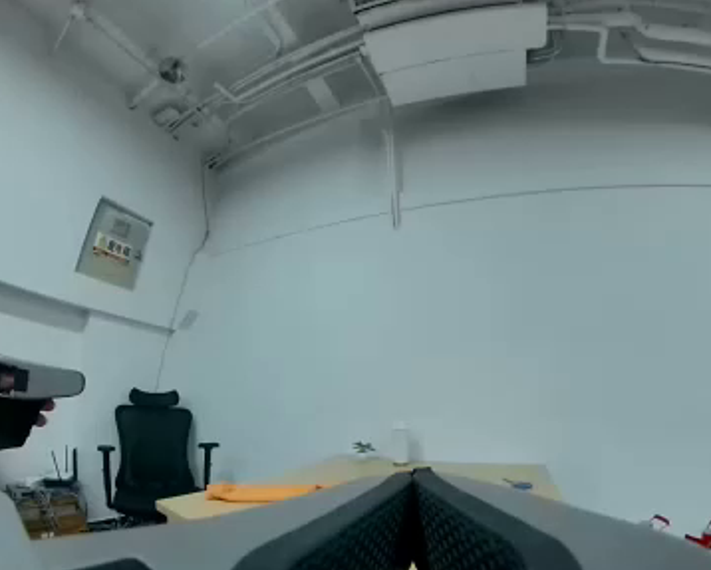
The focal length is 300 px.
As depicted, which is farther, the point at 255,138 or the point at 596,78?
the point at 255,138

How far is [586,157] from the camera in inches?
53.63

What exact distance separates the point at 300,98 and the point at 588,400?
2769mm

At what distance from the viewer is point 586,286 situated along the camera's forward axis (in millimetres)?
1157

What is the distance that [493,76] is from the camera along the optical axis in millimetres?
1513

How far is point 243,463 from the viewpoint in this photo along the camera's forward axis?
1689 millimetres

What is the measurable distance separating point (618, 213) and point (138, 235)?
10.071 ft

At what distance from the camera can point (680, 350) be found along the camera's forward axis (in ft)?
2.785

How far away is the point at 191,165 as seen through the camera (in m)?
2.524

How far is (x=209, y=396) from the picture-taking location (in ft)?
6.538

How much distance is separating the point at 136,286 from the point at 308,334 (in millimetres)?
1382

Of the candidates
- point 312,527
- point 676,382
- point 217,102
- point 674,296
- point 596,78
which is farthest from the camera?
point 217,102

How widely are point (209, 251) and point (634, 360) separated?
2.962 meters

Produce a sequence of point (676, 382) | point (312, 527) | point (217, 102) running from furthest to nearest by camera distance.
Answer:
point (217, 102) > point (676, 382) > point (312, 527)

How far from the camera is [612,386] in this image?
958 millimetres

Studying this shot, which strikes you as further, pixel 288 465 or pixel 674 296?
pixel 288 465

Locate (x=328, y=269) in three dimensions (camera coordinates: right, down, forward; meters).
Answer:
(-0.164, -0.097, 1.860)

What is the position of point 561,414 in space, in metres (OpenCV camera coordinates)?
(0.876, 0.548, 1.027)

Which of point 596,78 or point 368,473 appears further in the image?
point 596,78

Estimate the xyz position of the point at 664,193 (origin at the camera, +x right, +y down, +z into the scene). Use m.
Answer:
(1.606, -0.564, 1.092)

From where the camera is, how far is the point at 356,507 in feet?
0.249

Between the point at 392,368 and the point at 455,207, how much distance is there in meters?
0.952

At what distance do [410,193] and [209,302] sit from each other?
1.679 metres
